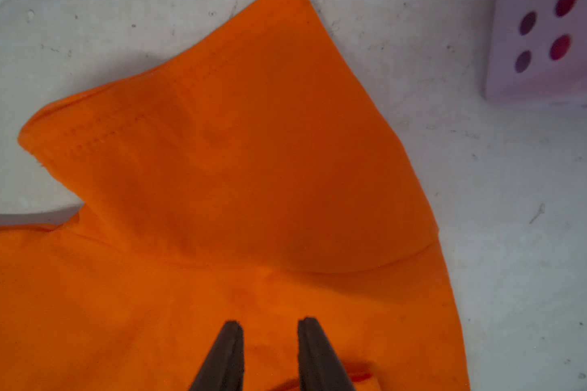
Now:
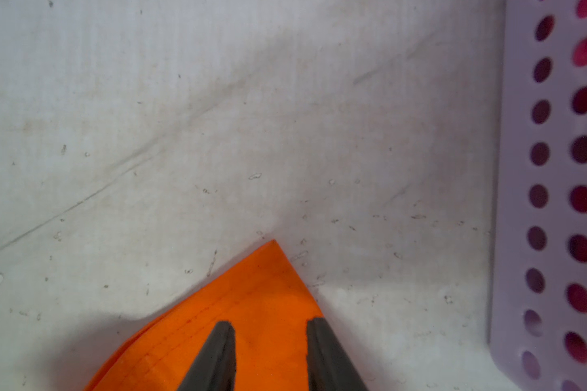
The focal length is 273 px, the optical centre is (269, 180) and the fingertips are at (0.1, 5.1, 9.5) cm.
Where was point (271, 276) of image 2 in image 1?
[290, 17]
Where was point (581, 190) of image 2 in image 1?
out of view
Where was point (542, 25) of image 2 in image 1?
out of view
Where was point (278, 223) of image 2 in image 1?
out of view
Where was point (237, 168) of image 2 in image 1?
out of view
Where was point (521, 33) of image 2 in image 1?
out of view
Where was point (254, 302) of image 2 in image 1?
[275, 39]
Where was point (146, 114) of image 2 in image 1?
out of view
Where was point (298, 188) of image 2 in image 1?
out of view
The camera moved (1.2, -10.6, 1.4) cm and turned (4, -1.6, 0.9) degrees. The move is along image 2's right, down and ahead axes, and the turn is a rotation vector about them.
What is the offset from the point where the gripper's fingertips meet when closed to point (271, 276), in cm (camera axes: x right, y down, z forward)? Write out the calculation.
In image 1: (290, 17)
Lens distortion: small
With the camera's turn undone = (290, 17) rotated by (-4, 1.6, -0.9) degrees = (294, 41)
Disparity in y = 41 - 276 = -235 px
Pixels from centre = 41 - 180 = -139 px
Depth = (focal length * move down - pixels from centre * move ahead) / disparity = (273 * (-10.6) - (-139) * 1.4) / (-235) = (-2893.8 - (-194.6)) / (-235) = -2699.2 / (-235) = 11.5 cm
Right of the camera ~ 0.1 cm
Down from the camera ~ 3.8 cm
Offset = (right, down, depth) - fingertips = (0.1, 3.8, 11.5) - (0.1, 5.1, 9.5) = (0.0, -1.3, 2.0) cm
Between the fingers? no
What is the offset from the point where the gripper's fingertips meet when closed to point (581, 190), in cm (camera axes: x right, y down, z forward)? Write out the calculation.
In image 1: out of view, so can't triangulate
Estimated depth ~ 9.1 cm
Right of the camera = (x - centre x) * depth / focal length = (581 - 269) * 9.1 / 273 = 10.4 cm
Down from the camera = (y - centre y) * depth / focal length = (190 - 180) * 9.1 / 273 = 0.3 cm
Offset = (right, down, depth) - fingertips = (10.4, 0.3, 9.1) - (0.1, 5.1, 9.5) = (10.3, -4.8, -0.4) cm
Between the fingers? no
